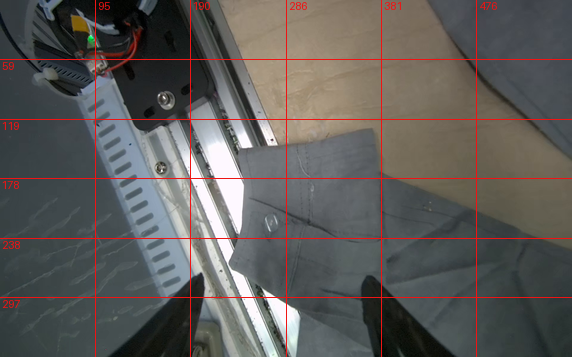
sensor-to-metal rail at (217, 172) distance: 161 mm.
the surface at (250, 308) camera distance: 163 mm.
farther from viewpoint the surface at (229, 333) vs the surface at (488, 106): The surface at (229, 333).
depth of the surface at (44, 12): 170 mm.
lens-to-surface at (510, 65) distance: 117 mm.
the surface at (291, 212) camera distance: 153 mm.
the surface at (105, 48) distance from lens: 154 mm.
